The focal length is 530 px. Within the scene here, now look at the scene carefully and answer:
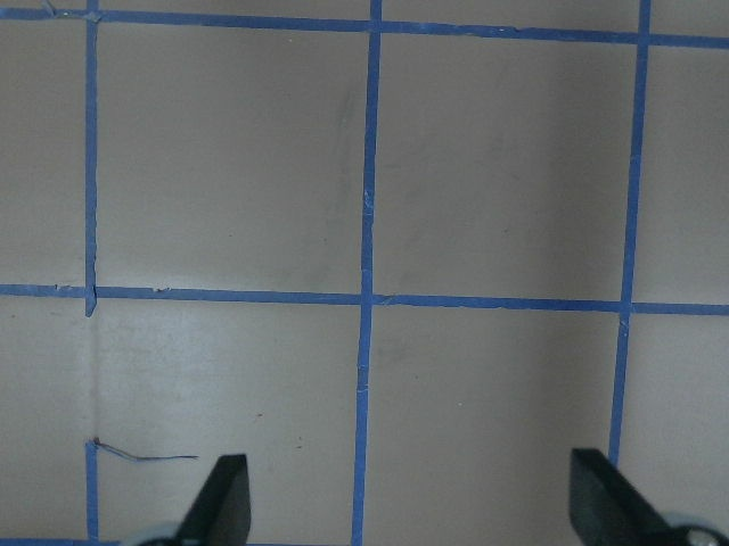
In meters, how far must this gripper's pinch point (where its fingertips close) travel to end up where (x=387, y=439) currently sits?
0.345

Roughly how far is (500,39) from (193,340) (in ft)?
1.247

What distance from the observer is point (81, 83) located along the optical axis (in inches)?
17.86

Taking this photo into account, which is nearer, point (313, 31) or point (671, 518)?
point (313, 31)

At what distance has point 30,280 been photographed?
0.468m

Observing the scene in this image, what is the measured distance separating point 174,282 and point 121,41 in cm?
21.1

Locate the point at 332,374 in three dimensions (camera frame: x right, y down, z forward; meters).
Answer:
(-0.032, 0.093, 0.484)

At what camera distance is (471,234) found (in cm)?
47.5

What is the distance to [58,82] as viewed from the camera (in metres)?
0.453

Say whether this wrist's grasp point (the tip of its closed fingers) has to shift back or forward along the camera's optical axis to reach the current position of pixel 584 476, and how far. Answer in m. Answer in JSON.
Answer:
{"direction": "back", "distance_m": 0.026}

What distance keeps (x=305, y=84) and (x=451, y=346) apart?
26.6 centimetres

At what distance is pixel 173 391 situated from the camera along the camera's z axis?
0.481 meters

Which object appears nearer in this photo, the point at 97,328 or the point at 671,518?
the point at 97,328

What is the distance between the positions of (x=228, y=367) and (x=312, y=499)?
14.7 cm

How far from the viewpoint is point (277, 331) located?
0.479 meters

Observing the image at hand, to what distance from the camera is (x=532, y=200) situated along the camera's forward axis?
47.4 centimetres

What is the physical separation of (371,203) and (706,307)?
1.061ft

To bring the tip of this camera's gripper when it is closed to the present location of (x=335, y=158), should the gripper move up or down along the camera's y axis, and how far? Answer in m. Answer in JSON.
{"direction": "up", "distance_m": 0.158}

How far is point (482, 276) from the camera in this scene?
1.571 ft

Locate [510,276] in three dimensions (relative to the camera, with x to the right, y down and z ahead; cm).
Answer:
(13.0, 0.4, 48.0)

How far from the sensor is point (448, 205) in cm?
47.2

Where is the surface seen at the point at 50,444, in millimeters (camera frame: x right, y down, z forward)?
(-289, 157, 483)

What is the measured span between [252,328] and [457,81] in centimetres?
28.4

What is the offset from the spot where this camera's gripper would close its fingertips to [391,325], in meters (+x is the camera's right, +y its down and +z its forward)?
(0.010, -0.010, 0.321)

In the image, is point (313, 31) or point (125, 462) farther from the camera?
point (125, 462)
